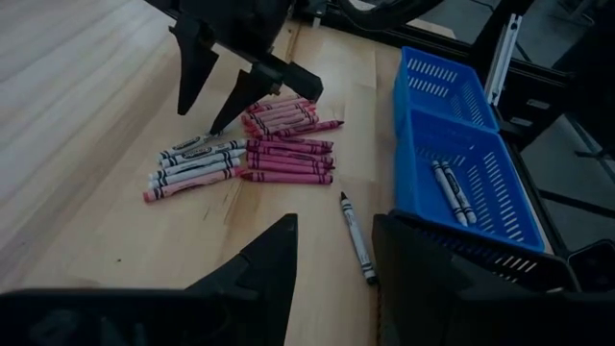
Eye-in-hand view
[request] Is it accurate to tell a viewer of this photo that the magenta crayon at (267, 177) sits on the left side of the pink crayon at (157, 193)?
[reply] no
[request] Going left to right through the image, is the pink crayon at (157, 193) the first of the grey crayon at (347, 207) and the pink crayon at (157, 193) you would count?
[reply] yes
